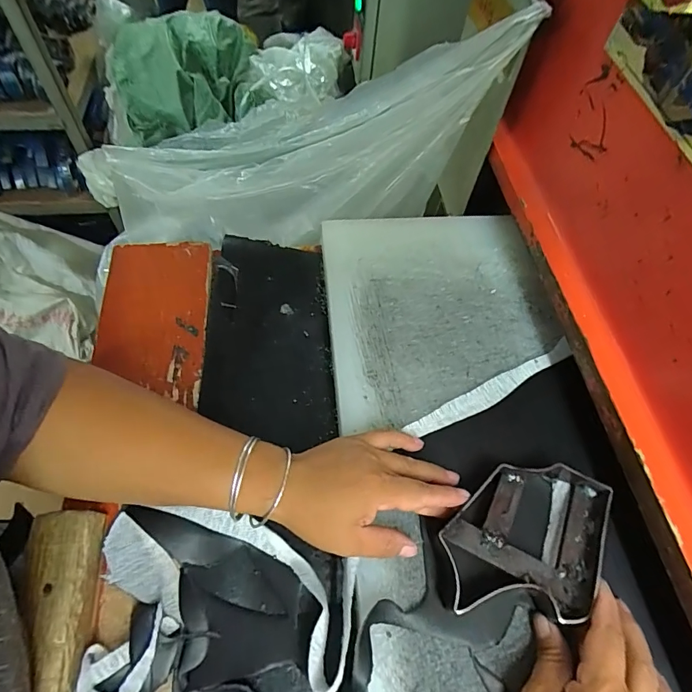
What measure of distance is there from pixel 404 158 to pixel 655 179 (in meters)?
0.251

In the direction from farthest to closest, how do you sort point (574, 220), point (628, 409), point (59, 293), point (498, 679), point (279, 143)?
point (59, 293)
point (279, 143)
point (574, 220)
point (628, 409)
point (498, 679)

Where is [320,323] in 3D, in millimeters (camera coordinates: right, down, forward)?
(-29, -26, 495)

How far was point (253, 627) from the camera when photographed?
0.344 m

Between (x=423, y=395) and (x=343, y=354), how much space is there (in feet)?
0.292

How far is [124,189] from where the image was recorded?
0.707m

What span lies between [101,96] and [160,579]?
123.5 centimetres

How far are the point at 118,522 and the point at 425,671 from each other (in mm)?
263

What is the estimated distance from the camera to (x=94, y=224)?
127.7 cm

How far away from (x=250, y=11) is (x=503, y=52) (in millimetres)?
2074

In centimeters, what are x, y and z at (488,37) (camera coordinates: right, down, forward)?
(13.9, -30.2, 41.7)

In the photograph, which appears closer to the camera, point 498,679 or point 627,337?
point 498,679

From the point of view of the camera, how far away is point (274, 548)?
1.218ft

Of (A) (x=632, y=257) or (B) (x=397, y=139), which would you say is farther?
(B) (x=397, y=139)

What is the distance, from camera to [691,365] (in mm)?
306

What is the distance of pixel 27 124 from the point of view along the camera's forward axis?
3.117 ft

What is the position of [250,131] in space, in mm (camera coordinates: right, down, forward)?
(-140, -315, 630)

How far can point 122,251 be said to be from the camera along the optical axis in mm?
489

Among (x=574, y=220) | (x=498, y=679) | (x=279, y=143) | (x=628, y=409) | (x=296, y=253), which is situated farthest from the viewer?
(x=279, y=143)

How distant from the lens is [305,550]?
37.3cm

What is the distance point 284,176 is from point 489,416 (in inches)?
14.85

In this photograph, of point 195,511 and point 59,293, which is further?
point 59,293

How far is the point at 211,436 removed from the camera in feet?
1.101
